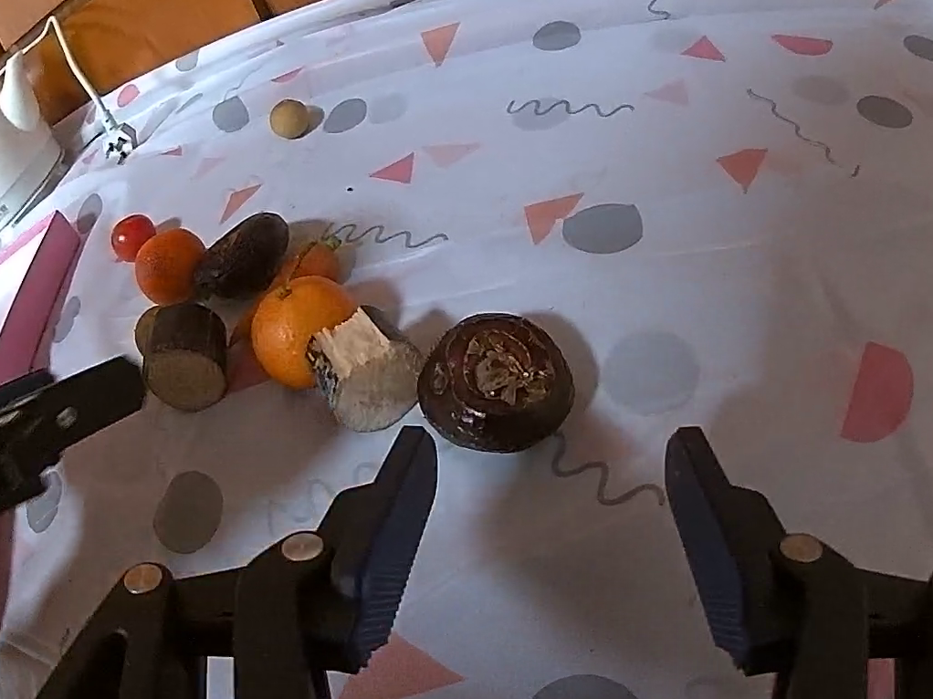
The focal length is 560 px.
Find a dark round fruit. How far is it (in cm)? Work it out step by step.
Pixel: (497, 378)
Endpoints: (457, 443), (539, 328)
Span in pixels = sqrt((539 - 457)^2 + (443 - 328)^2) = 141 px
True span ≈ 4.0 cm
Distance = focal length * true span / span in pixels = 560 * 4.0 / 141 = 15.9 cm
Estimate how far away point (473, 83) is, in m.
0.309
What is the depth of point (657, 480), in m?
0.141
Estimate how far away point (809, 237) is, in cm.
18.8
